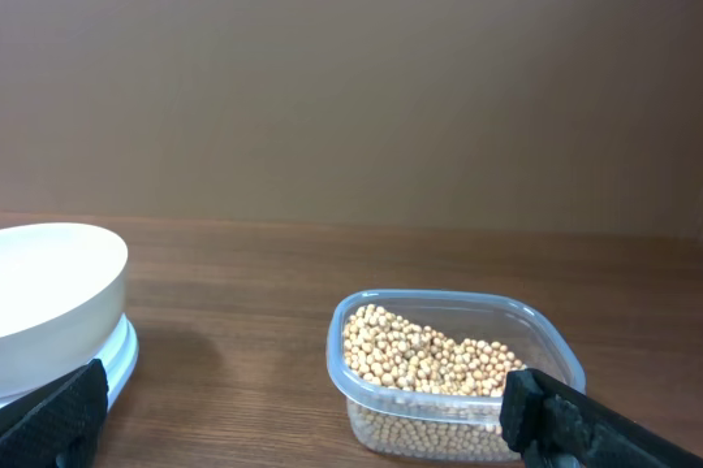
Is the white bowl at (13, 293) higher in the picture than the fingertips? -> Yes
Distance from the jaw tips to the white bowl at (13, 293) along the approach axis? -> About 9.2 inches
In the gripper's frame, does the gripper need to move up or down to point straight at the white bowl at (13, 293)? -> Down
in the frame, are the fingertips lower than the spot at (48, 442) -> No
